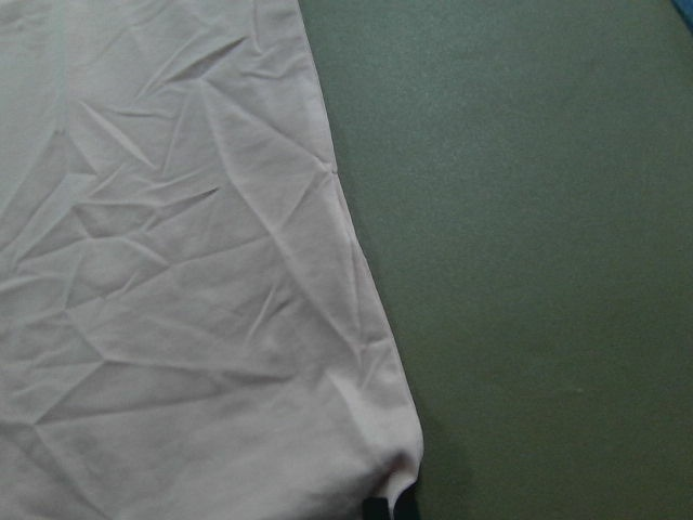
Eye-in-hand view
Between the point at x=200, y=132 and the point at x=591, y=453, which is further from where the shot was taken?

The point at x=200, y=132 sits farther back.

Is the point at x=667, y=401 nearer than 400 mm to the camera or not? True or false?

true

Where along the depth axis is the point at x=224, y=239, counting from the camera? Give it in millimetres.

Around 194 mm.

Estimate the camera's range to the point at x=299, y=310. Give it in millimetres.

181 mm, roughly.

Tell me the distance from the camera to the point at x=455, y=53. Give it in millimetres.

Roughly 210 mm.

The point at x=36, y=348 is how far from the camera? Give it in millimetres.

189 mm from the camera.

